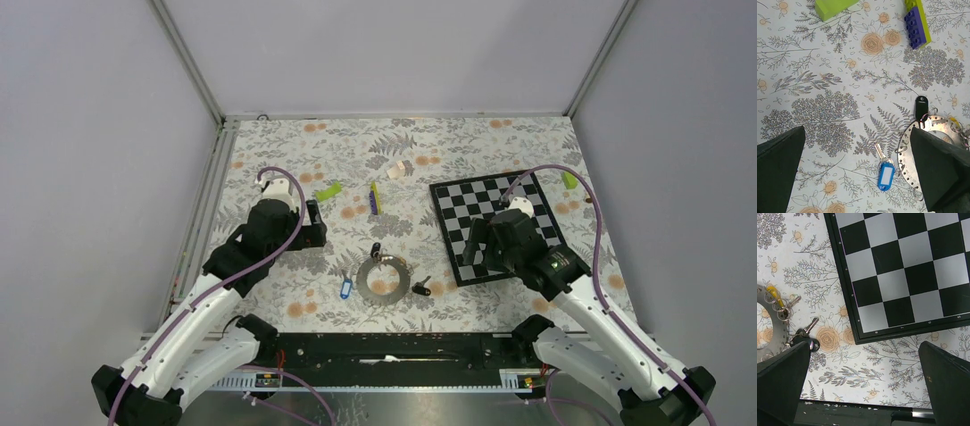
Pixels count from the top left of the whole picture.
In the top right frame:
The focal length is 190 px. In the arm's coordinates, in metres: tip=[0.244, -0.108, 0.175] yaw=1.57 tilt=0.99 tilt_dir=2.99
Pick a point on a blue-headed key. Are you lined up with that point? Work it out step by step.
Blue-headed key: at (886, 175)
Going straight down, the gripper lands at: (835, 129)
Gap right in the picture ≈ 0.084 m
Gap up in the picture ≈ -0.076 m
Picture right, in the arm's axes = (cos(yaw), sin(yaw)) = (cos(1.57), sin(1.57)) = (0.001, 1.000)
Picture up, in the arm's axes = (-sin(yaw), cos(yaw)) = (-1.000, 0.001)
Move = gap right * picture right + gap up * picture up = 0.084 * (0.001, 1.000) + (-0.076) * (-1.000, 0.001) = (0.076, 0.084) m
Target = tip + move = (0.244, -0.108) + (0.076, 0.084) = (0.320, -0.024) m
Length of the move = sqrt(0.076^2 + 0.084^2) = 0.113 m
Lined up (within 0.02 m)? 0.113 >= 0.02, so no
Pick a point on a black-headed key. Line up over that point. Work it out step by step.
Black-headed key: at (921, 107)
Going straight down, the gripper lands at: (835, 129)
Gap right in the picture ≈ 0.152 m
Gap up in the picture ≈ 0.039 m
Picture right, in the arm's axes = (cos(yaw), sin(yaw)) = (cos(1.57), sin(1.57)) = (0.001, 1.000)
Picture up, in the arm's axes = (-sin(yaw), cos(yaw)) = (-1.000, 0.001)
Move = gap right * picture right + gap up * picture up = 0.152 * (0.001, 1.000) + 0.039 * (-1.000, 0.001) = (-0.039, 0.152) m
Target = tip + move = (0.244, -0.108) + (-0.039, 0.152) = (0.205, 0.044) m
Length of the move = sqrt((-0.039)^2 + 0.152^2) = 0.157 m
Lined up to begin with (within 0.02 m)? 0.157 >= 0.02, so no
